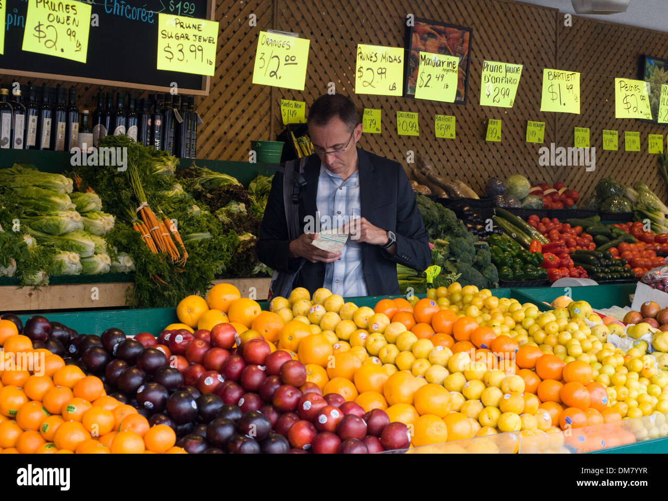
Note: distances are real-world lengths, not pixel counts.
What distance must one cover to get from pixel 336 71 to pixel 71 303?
3381 millimetres

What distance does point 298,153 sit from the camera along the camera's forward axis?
16.5 ft

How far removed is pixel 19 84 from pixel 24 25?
0.44m

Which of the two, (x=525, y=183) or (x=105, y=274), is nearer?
(x=105, y=274)

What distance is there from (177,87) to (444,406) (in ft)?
12.0

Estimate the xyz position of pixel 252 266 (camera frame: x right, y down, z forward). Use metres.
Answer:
(-0.57, 0.11, 4.23)

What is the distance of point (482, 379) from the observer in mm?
1913

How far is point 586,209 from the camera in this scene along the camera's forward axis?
6.70m

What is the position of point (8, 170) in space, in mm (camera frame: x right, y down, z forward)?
(-2028, -498, 3795)

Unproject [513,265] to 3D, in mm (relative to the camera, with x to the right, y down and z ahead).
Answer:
(1535, 131, 5227)

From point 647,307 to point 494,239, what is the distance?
8.49 ft

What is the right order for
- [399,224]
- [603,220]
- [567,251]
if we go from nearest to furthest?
[399,224] < [567,251] < [603,220]

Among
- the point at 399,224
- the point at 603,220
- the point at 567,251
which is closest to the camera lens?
the point at 399,224

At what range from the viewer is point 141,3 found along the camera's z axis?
4402 millimetres

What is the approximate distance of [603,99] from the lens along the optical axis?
288 inches

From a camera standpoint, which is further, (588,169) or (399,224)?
(588,169)

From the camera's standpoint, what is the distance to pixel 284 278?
3029mm

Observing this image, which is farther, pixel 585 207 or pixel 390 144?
pixel 585 207

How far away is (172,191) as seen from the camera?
13.6 feet

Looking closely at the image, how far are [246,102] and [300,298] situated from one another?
3290 mm

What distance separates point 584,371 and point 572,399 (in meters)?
0.14

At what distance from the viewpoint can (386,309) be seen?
244 centimetres

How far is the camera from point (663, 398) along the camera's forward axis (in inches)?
79.1
